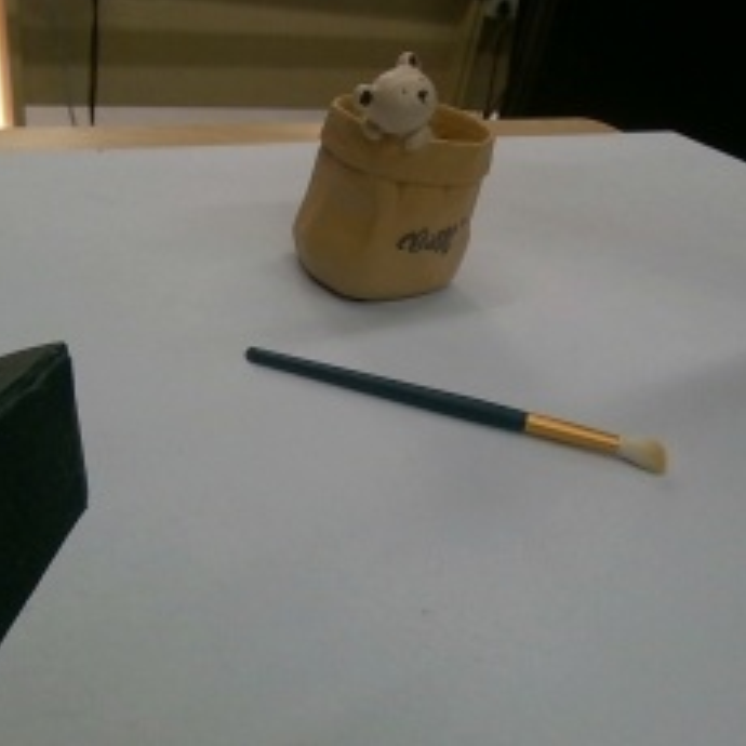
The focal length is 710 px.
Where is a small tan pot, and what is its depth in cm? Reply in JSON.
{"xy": [384, 222], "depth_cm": 30.3}
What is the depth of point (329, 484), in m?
0.226
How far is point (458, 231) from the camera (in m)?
0.328
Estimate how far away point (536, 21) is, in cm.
167.3
